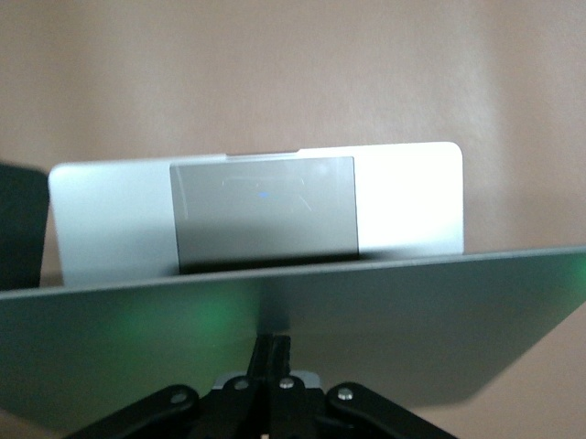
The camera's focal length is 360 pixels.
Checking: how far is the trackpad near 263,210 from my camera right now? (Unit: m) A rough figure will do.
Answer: 0.26
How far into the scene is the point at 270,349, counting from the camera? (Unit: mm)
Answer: 146
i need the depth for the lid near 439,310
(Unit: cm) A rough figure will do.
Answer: 16
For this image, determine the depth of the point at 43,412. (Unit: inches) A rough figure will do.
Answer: 8
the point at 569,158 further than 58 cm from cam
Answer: No
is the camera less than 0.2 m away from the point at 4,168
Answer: No
